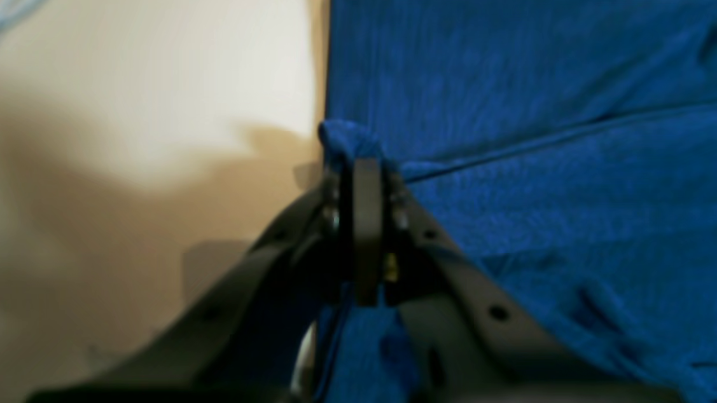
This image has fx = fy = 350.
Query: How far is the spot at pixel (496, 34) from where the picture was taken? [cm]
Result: Roughly 14.4 cm.
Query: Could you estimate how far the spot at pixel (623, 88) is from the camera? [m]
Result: Roughly 0.144 m.
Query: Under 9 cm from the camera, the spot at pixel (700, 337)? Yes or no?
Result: No.
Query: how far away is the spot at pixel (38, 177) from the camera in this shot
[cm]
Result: Roughly 17.5 cm.
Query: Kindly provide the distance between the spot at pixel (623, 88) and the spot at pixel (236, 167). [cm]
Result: Roughly 17.4 cm.
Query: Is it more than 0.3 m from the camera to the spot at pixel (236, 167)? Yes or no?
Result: No.
